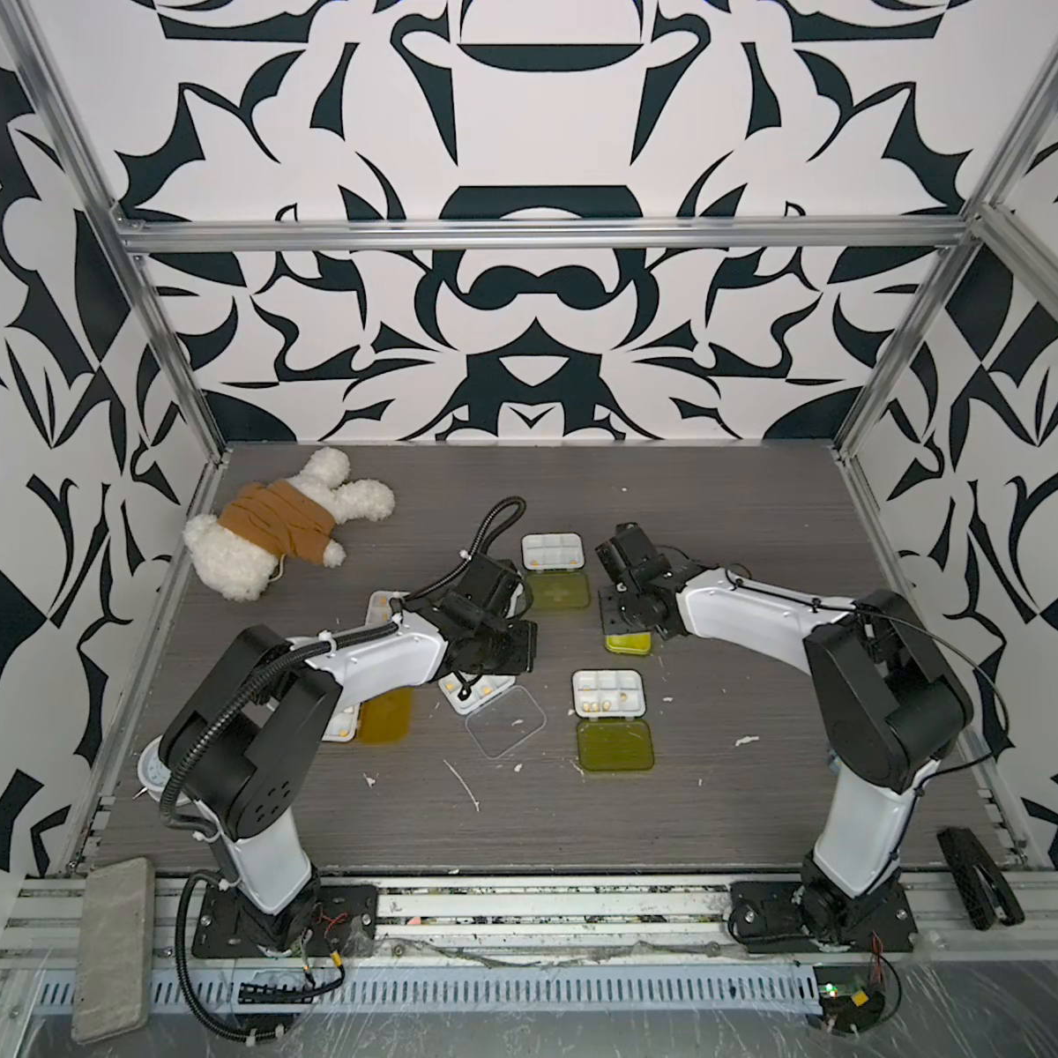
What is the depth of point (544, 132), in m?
0.861
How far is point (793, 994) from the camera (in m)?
0.717
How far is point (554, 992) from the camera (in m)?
0.716
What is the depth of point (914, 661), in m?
0.517
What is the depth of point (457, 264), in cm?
100.8
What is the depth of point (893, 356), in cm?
110.6
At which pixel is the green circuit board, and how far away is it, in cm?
(851, 997), 71.6 cm
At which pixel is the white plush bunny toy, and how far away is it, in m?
(237, 553), 0.976 m
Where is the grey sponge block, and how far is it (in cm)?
(114, 953), 70.7 cm
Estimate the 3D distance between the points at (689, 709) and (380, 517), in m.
0.566
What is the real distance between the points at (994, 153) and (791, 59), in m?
0.324
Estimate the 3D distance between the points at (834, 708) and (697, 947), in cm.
39.8
